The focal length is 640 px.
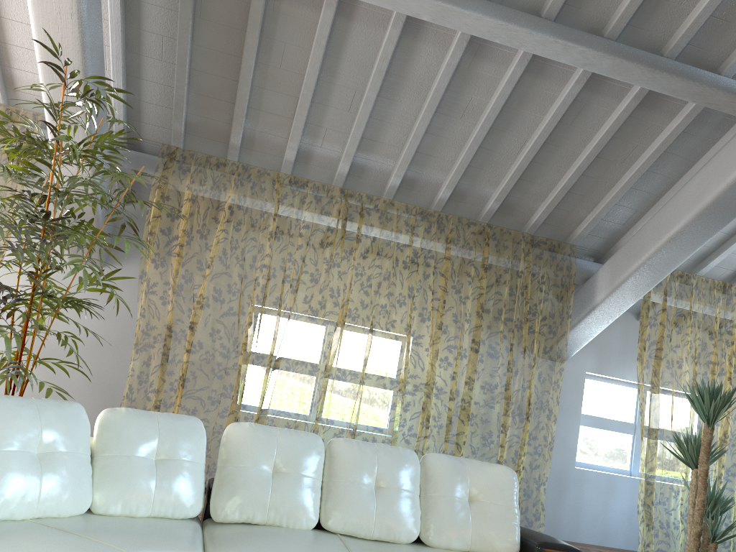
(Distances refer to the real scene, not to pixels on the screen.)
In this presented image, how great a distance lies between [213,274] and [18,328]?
221 inches

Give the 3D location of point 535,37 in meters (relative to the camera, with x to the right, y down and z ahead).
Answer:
(0.99, -1.41, 3.77)

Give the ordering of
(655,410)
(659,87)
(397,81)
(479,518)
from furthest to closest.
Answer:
(655,410) > (397,81) > (659,87) > (479,518)

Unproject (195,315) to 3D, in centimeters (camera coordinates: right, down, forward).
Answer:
(-422, 98, 1561)

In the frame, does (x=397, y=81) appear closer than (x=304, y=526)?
No

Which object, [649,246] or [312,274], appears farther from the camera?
[312,274]

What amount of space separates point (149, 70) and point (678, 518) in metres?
9.88

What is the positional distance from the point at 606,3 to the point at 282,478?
328 cm

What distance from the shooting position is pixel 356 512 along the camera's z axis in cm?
283

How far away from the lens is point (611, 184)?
5.06 m

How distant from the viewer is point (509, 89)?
4.31 m

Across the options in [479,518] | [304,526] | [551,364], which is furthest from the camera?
[551,364]

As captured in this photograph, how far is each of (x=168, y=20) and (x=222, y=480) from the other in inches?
116

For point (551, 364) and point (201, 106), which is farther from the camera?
point (551, 364)

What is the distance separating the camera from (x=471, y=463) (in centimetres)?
316

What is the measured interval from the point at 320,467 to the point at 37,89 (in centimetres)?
255

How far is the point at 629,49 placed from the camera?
3946 mm

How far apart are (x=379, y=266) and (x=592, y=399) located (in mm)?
5291

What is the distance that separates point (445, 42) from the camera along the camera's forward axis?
13.5 ft

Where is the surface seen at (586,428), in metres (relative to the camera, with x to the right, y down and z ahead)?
(2.19, 1.53, 6.39)

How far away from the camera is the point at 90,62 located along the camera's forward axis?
375cm

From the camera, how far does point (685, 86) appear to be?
13.1 ft

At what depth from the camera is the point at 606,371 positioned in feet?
20.8
